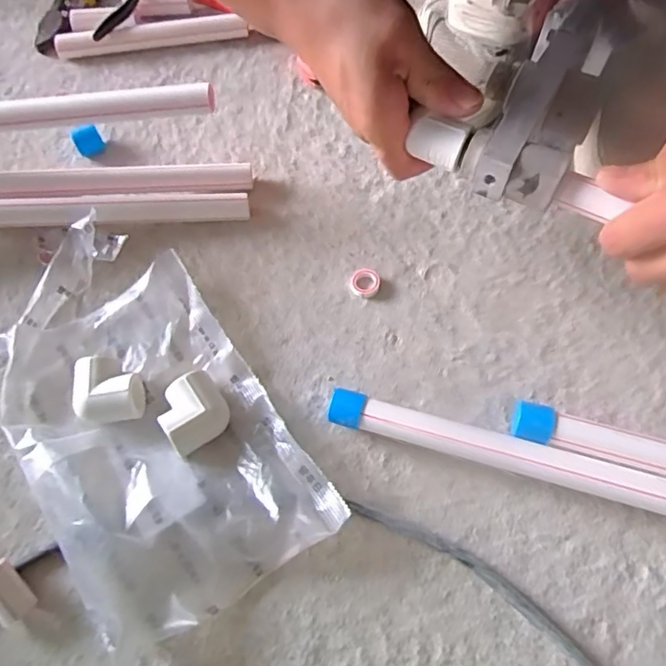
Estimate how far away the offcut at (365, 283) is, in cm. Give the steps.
Edge pixels: (348, 283), (381, 283)
Physical size ≈ 2.4 cm
Apparent size = 381 - 348 = 33 px
Focal length ≈ 560 px
Distance = focal length · physical size / apparent size = 560 · 2.4 / 33 = 40.7 cm
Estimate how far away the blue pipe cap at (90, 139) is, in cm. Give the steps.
Edge pixels: (79, 126), (96, 157)
Physical size ≈ 2.9 cm
Apparent size = √((96 - 79)² + (157 - 126)²) = 35 px
Distance = focal length · physical size / apparent size = 560 · 2.9 / 35 = 46.4 cm
